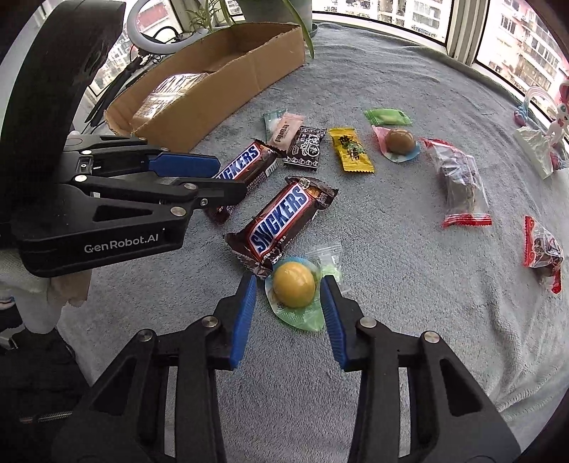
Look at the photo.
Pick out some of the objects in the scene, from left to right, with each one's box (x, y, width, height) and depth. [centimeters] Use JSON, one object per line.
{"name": "cardboard box", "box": [105, 23, 200, 129], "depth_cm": 17.4}
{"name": "clear plastic package", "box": [131, 73, 77, 57], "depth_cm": 19.7}
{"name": "Snickers bar", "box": [225, 177, 113, 101], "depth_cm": 14.2}
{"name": "green candy packet", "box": [263, 108, 24, 34], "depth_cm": 20.1}
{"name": "green candy packet", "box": [265, 242, 83, 90], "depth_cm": 14.5}
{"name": "pink candy packet", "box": [268, 112, 36, 41], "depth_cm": 18.6}
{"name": "round yellow candy", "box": [273, 261, 43, 47], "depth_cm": 12.6}
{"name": "black candy packet", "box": [283, 126, 43, 44], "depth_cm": 17.6}
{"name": "clear plastic package", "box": [305, 242, 38, 48], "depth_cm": 14.5}
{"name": "yellow candy packet", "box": [328, 128, 46, 45], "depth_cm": 16.8}
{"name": "green candy packet", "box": [364, 108, 48, 18], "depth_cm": 18.9}
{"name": "pink candy packet", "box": [372, 126, 48, 37], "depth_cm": 17.6}
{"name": "round brown candy", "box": [385, 129, 31, 26], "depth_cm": 16.3}
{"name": "red clear snack packet", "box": [421, 139, 71, 89], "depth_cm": 12.7}

